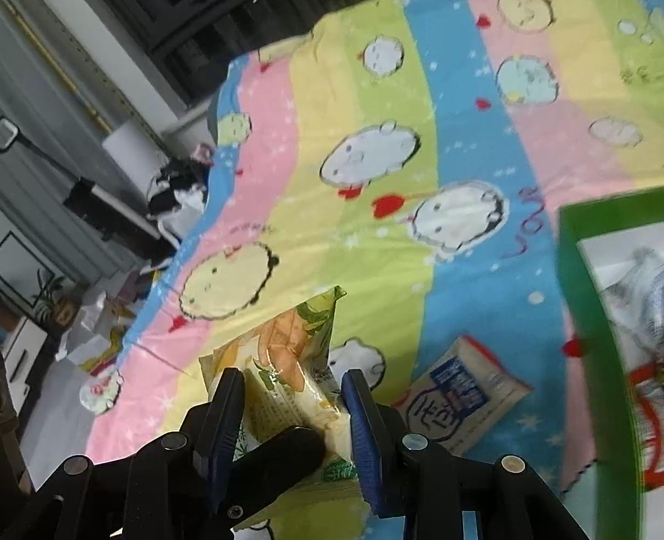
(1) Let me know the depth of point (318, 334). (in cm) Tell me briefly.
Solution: Point (318, 334) has a depth from the camera of 11.9 cm.
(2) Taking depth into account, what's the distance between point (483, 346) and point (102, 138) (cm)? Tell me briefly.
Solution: Going straight from point (483, 346) to point (102, 138) covers 146.8 cm.
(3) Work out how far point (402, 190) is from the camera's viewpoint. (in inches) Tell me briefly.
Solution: Measured from the camera, point (402, 190) is 15.6 in away.
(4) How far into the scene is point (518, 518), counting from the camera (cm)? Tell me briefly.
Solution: From where the picture was taken, point (518, 518) is about 5.0 cm away.
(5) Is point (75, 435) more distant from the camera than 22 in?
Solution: Yes.
